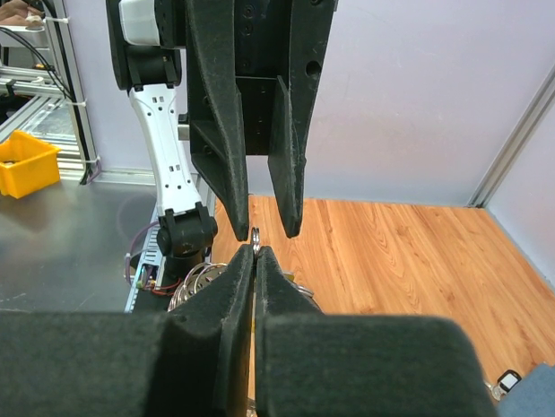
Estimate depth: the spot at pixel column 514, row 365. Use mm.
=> Roughly 585 millimetres
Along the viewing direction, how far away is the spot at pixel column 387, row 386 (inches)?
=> Roughly 1.2 inches
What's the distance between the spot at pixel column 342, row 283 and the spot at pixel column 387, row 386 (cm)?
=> Roughly 66.2 centimetres
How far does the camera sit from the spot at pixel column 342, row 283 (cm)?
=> Roughly 66.9 centimetres
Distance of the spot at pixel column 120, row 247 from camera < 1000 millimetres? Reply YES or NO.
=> YES
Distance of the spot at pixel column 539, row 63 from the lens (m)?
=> Roughly 0.760 metres
